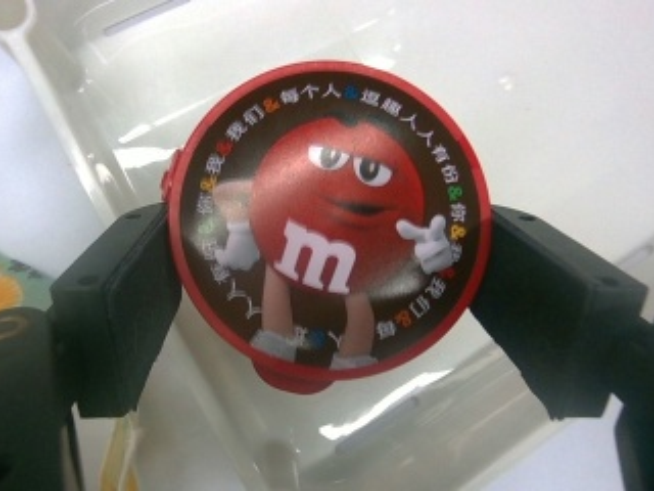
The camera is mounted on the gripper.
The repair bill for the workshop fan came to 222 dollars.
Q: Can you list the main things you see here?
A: red M&M's tub, clear plastic container, black gripper jaws
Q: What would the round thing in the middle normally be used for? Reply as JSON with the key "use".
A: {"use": "holding candy"}
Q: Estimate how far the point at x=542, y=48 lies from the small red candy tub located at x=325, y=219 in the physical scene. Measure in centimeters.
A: Approx. 16.0 centimetres.
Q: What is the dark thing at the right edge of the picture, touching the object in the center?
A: It is one of the gripper's black jaws.
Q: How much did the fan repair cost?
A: The fan repair cost 222 dollars.
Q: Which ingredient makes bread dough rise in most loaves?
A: yeast
